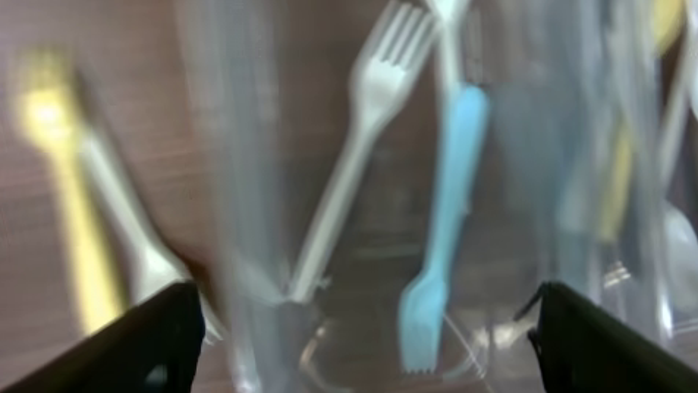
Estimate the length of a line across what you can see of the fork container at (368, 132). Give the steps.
Actual span ≈ 25.0 cm
Edge pixels: (206, 141), (656, 118)
Span in the image = √((656 − 206)² + (141 − 118)²) = 451 px
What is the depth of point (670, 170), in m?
0.28
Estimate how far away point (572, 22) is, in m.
0.26
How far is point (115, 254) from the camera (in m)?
0.25
